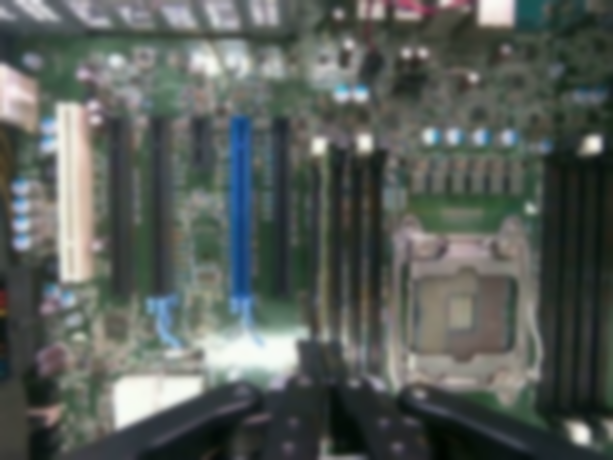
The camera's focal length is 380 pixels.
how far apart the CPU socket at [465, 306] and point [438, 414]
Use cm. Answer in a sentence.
The distance of the CPU socket at [465, 306] from point [438, 414] is about 12 centimeters.
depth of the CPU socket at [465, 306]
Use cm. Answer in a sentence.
The distance from the camera to the CPU socket at [465, 306] is 20 centimeters.
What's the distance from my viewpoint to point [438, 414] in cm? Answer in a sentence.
The camera is separated from point [438, 414] by 9 centimeters.
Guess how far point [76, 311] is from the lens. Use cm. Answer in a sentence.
As far as I can tell, point [76, 311] is 19 centimeters from the camera.
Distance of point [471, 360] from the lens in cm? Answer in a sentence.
Relative to the camera, point [471, 360] sits at a depth of 20 centimeters.
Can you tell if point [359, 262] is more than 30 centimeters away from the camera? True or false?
False
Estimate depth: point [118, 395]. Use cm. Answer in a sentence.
The range from the camera to point [118, 395] is 19 centimeters.
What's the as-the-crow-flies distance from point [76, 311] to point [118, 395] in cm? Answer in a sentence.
distance from point [76, 311] to point [118, 395] is roughly 5 centimeters
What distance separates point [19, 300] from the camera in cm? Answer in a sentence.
Point [19, 300] appears at a camera distance of 18 centimeters.
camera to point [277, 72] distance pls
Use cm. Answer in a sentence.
The z-distance from the camera to point [277, 72] is 19 centimeters.
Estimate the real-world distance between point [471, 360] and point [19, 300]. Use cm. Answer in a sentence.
The direct distance between point [471, 360] and point [19, 300] works out to 23 centimeters.
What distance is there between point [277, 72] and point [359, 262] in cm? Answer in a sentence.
In the real scene, point [277, 72] and point [359, 262] are separated by 11 centimeters, point to point.
